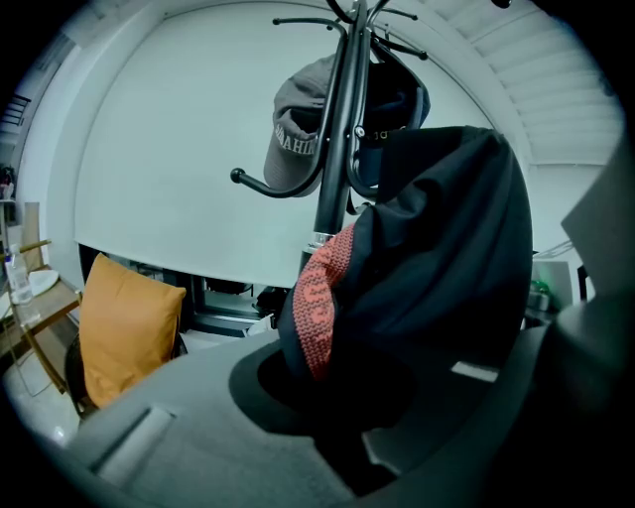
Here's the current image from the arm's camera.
Give the 3D distance separating the soft dark red-trimmed garment at (442, 267) and the spot at (192, 201).
A: 110.5 cm
B: 64.7 cm
B
Looking at this photo, what's the depth of the spot at (393, 283)?
A: 4.5 cm
B: 9.4 cm
B
What is the distance between the camera and the spot at (285, 269)?
A: 88.0 cm
B: 53.9 cm
B
Find the distance between the spot at (320, 339) and the camera.
A: 7.6 cm
B: 13.6 cm
C: 24.6 cm
D: 44.3 cm
A
Tell me how far into the scene the spot at (192, 201) sits, measured from the camera.
A: 42.0 cm
B: 67.4 cm
A
